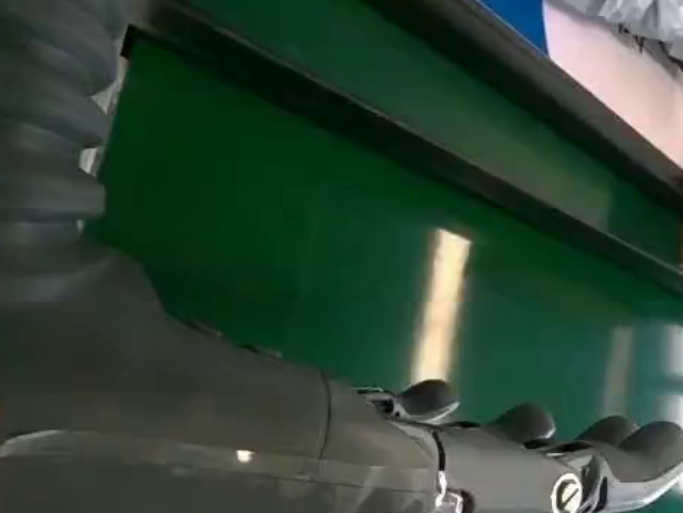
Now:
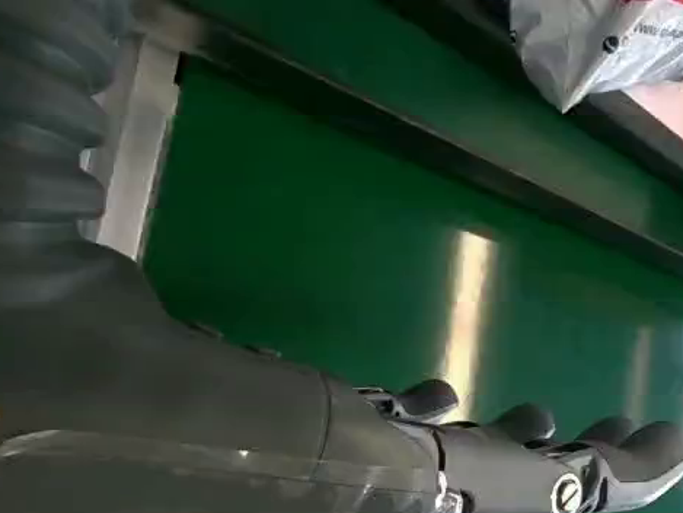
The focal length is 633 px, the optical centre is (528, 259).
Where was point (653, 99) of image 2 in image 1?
[616, 99]
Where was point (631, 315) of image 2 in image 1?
[602, 316]
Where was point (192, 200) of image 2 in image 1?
[140, 178]
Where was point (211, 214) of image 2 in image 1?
[160, 194]
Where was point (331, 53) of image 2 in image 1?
[286, 35]
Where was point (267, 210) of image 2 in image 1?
[219, 192]
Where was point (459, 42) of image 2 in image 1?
[419, 32]
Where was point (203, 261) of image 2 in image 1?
[149, 240]
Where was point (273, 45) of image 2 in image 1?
[224, 24]
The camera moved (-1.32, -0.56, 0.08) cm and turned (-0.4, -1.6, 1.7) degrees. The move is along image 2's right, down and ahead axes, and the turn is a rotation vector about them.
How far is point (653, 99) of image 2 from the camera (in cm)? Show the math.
Same point in image 1: (616, 99)
Lens distortion: small
Corrected for the turn = (616, 99) rotated by (0.4, 1.6, -1.7) degrees = (629, 91)
Shift in x = 629 - 653 = -24 px
Pixels from centre = 629 - 528 = 101 px
Depth = (focal length * move right - pixels from centre * move ahead) / shift = (633 * (-1.32) - 101 * 0.08) / (-24) = (-835.56 - 8.08) / (-24) = -843.64 / (-24) = 35.2 cm
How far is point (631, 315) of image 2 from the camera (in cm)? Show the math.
Same point in image 1: (602, 316)
Lens distortion: small
Corrected for the turn = (602, 316) rotated by (0.4, 1.6, -1.7) degrees = (622, 309)
Shift in x = 622 - 631 = -9 px, too small to triangulate
Estimated depth ~ 47.7 cm
